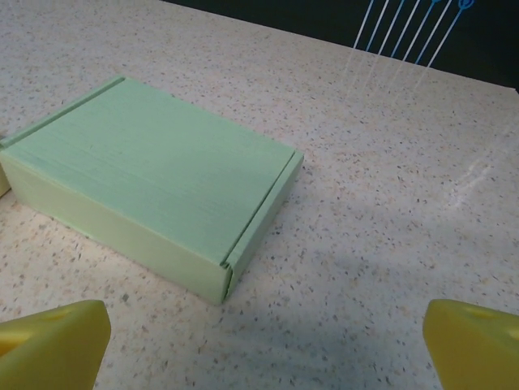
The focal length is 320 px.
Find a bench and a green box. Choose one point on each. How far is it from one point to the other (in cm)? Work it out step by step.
Bench: at (389, 179), depth ~ 27.7 cm
Green box: at (146, 179), depth ~ 17.6 cm
Difference across the image ~ 17.6 cm
Depth difference = 27.7 - 17.6 = 10.1 cm
Distance = sqrt(difference across the image**2 + depth difference**2) = sqrt(17.6**2 + 10.1**2) = 20.3 cm
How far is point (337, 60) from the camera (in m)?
0.414
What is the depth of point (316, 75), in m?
0.376
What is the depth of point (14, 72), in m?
0.283
